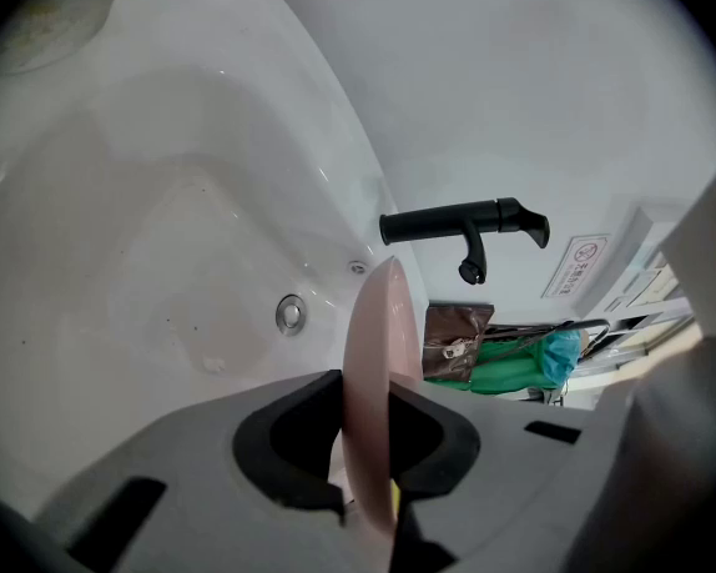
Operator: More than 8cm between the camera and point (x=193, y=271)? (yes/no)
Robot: Yes.
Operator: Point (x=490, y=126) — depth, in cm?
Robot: The depth is 17.7cm.
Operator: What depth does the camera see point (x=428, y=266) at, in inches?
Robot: 17.7in.
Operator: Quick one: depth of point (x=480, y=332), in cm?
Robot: It's 56.4cm away.
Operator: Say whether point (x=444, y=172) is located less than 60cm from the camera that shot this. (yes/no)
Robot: Yes.
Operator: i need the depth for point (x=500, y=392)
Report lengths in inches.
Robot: Estimated at 25.8in.
